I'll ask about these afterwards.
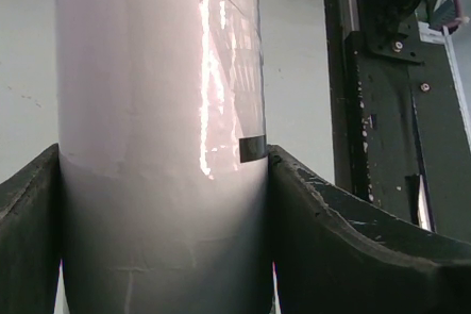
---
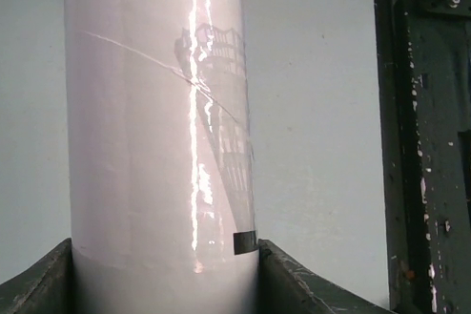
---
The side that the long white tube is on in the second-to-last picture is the left.
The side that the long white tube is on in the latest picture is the left.
